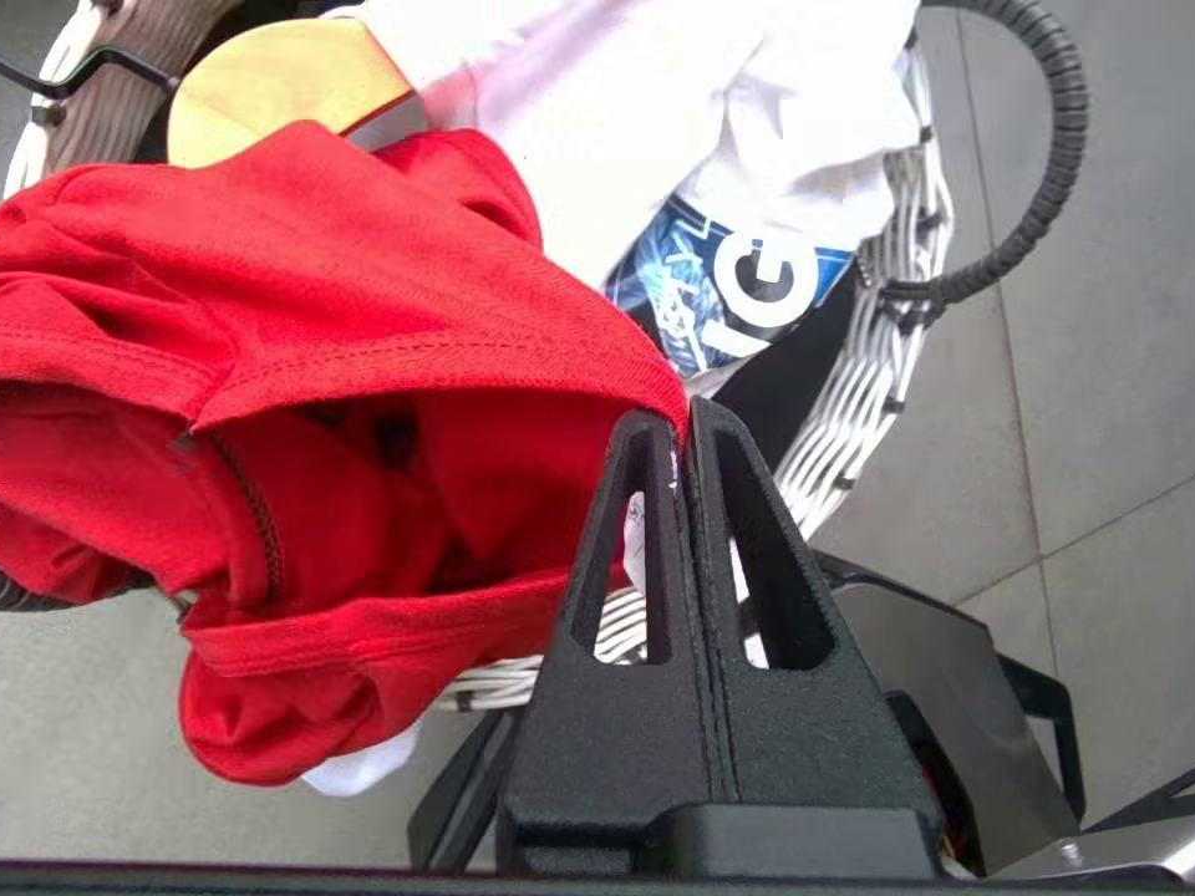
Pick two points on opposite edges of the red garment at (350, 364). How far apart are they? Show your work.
Physical span ≈ 20.5 cm
Edges: (59, 595), (534, 219)
Span in the image = √((534 - 59)² + (595 - 219)²) = 606 px
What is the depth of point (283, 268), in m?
0.178
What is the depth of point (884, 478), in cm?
86.9
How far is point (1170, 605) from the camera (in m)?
1.120
